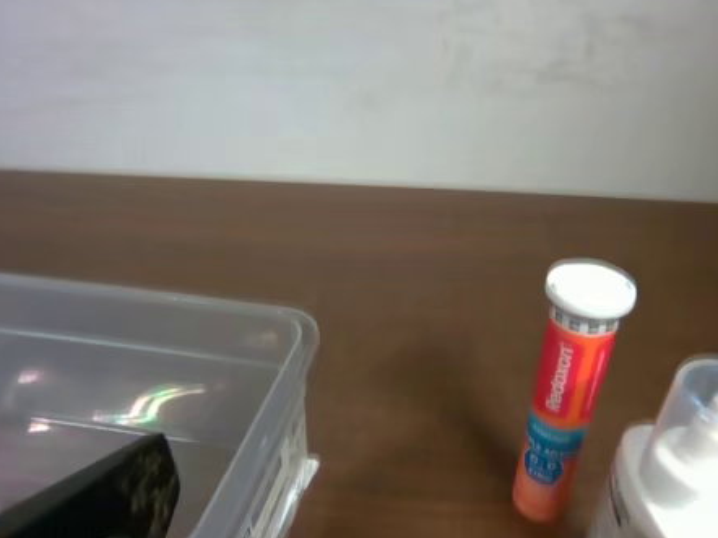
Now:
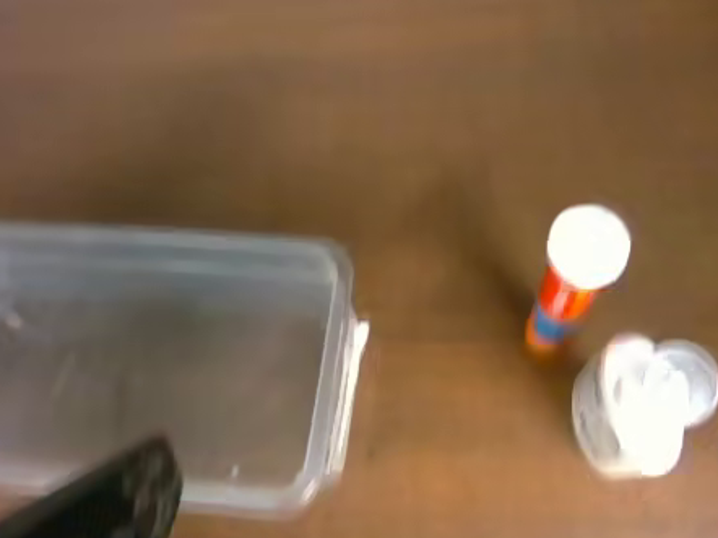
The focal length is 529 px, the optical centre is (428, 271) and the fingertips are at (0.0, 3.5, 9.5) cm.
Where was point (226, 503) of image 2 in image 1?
out of view
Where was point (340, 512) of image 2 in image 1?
out of view
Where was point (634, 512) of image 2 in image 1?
out of view
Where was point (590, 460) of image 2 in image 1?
out of view
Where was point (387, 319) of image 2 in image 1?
[344, 467]
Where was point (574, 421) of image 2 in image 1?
out of view
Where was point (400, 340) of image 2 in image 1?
[357, 492]
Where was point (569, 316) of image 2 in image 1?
[570, 410]
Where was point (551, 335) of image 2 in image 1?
[547, 463]
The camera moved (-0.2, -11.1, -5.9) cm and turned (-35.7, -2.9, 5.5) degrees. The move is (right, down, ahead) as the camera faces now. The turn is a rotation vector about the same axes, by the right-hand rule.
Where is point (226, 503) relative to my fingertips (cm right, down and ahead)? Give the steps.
Same point in image 1: out of view, so can't triangulate
Estimated depth: about 25.5 cm
Right of the camera = (x - centre x) * depth / focal length = (226 - 428) * 25.5 / 529 = -9.7 cm
Down from the camera = (y - centre y) * depth / focal length = (503 - 271) * 25.5 / 529 = 11.2 cm
Offset = (right, down, depth) - fingertips = (-9.7, 11.2, 25.5) - (0.0, 3.5, 9.5) = (-9.7, 7.7, 16.0) cm
Between the fingers? no
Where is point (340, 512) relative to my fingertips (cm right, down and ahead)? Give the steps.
Same point in image 1: out of view, so can't triangulate
Estimated depth: about 31.9 cm
Right of the camera: about -5.4 cm
Down from the camera: about 14.7 cm
Offset = (right, down, depth) - fingertips = (-5.4, 14.7, 31.9) - (0.0, 3.5, 9.5) = (-5.4, 11.2, 22.4) cm
Between the fingers? no
